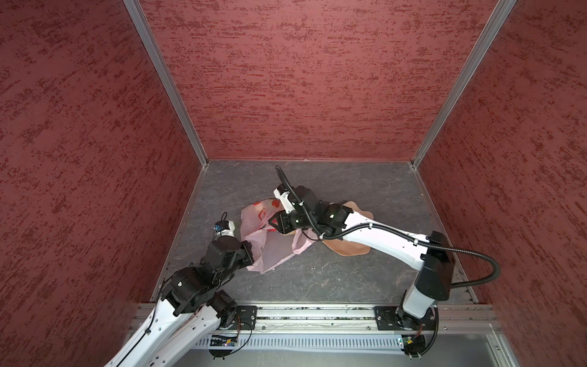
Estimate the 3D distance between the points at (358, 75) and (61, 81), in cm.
90.0
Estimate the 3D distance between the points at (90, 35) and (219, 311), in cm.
83.1
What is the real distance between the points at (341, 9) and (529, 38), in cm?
57.2
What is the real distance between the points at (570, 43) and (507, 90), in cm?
17.2
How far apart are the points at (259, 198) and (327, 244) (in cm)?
40.9
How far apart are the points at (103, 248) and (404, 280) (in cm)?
100.0
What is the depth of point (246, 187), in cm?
112.9
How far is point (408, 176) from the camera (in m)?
1.196
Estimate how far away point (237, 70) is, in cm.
88.3
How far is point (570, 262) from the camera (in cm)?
55.6
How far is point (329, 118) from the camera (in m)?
1.057
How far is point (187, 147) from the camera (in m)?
1.123
